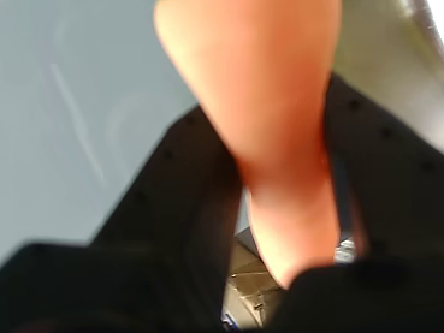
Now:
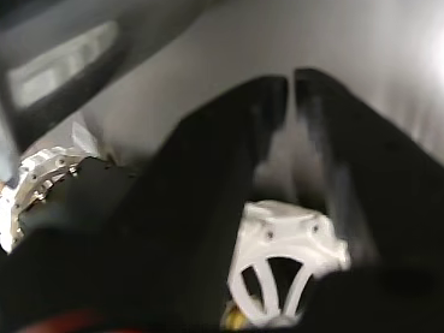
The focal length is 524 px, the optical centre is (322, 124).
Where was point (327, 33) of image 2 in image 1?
out of view
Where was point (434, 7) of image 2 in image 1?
out of view
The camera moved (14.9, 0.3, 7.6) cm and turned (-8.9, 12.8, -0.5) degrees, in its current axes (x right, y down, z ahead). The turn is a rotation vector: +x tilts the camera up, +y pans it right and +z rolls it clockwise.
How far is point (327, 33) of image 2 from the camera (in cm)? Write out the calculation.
Match in image 1: out of view, so can't triangulate
Depth ~ 17.1 cm
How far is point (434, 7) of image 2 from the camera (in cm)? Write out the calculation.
Match in image 1: out of view, so can't triangulate
Depth ~ 14.0 cm
